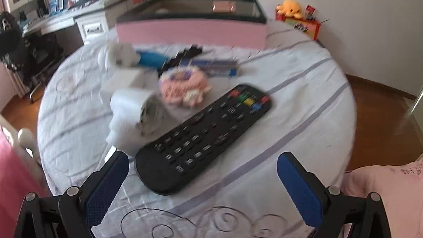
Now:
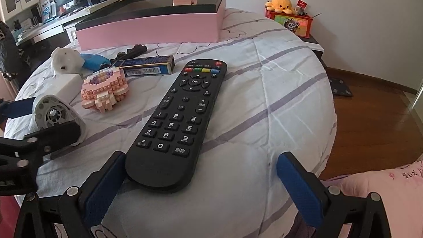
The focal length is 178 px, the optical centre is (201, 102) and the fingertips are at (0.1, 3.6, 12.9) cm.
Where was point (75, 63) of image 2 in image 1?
[132, 59]
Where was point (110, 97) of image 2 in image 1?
[200, 95]
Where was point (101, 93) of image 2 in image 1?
[191, 91]
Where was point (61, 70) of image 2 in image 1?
[117, 64]
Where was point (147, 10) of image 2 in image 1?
[193, 14]
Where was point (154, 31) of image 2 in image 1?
[201, 33]
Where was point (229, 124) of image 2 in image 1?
[297, 122]
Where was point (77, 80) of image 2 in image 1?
[140, 76]
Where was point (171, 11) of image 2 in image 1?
[219, 18]
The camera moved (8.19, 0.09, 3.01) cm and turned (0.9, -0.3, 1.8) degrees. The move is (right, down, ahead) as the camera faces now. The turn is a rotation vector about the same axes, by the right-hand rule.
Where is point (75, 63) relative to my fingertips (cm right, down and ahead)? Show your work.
Same point in image 1: (132, 59)
Lens distortion: too large to triangulate
Depth by eye ≈ 20.4 cm
Right of the camera ≈ -18.1 cm
Down from the camera ≈ -5.6 cm
From the fingertips = (right, down, depth) − fingertips = (-18.1, -5.6, 20.4) − (0.1, 3.6, 12.9) = (-18.2, -9.2, 7.5) cm
Would the fingertips close on that exact spot? no
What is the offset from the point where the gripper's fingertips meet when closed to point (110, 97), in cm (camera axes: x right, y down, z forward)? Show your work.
Same point in image 1: (200, 95)
Lens distortion: too large to triangulate
Depth by eye ≈ 14.8 cm
Right of the camera ≈ -8.4 cm
Down from the camera ≈ -0.5 cm
From the fingertips = (right, down, depth) − fingertips = (-8.4, -0.5, 14.8) − (0.1, 3.6, 12.9) = (-8.5, -4.1, 1.9) cm
Would the fingertips close on that exact spot? no
